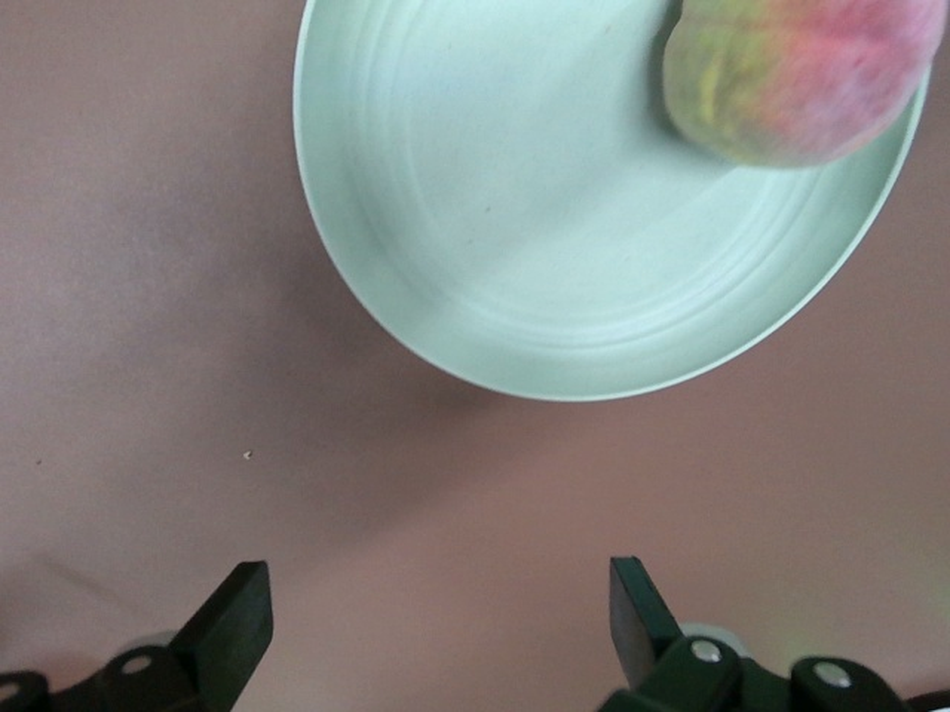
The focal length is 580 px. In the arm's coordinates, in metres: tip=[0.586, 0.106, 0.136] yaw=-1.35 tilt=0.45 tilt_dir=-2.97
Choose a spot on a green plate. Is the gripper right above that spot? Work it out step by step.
Green plate: pixel (492, 223)
Spot straight below the gripper: (457, 347)
Gap right in the image: about 0.016 m
Gap up in the image: about 0.056 m
Image right, in the arm's axes = (cos(yaw), sin(yaw)) = (cos(-1.35), sin(-1.35)) = (0.219, -0.976)
Image up, in the arm's axes = (-sin(yaw), cos(yaw)) = (0.976, 0.219)
Move = gap right * image right + gap up * image up = 0.016 * (0.219, -0.976) + 0.056 * (0.976, 0.219) = (0.058, -0.003) m
New position = tip + move = (0.586, 0.106) + (0.058, -0.003) = (0.644, 0.103) m
Length of the move = sqrt(0.058^2 + (-0.003)^2) = 0.058 m
Lined up (within 0.02 m)? 0.058 >= 0.02, so no
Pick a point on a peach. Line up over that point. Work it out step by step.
Peach: pixel (794, 73)
Spot straight below the gripper: (457, 347)
Gap right in the image: about 0.101 m
Gap up in the image: about 0.120 m
Image right, in the arm's axes = (cos(yaw), sin(yaw)) = (cos(-1.35), sin(-1.35)) = (0.219, -0.976)
Image up, in the arm's axes = (-sin(yaw), cos(yaw)) = (0.976, 0.219)
Move = gap right * image right + gap up * image up = 0.101 * (0.219, -0.976) + 0.120 * (0.976, 0.219) = (0.139, -0.072) m
New position = tip + move = (0.586, 0.106) + (0.139, -0.072) = (0.725, 0.034) m
Length of the move = sqrt(0.139^2 + (-0.072)^2) = 0.157 m
Lined up to begin with (within 0.02 m)? 0.157 >= 0.02, so no
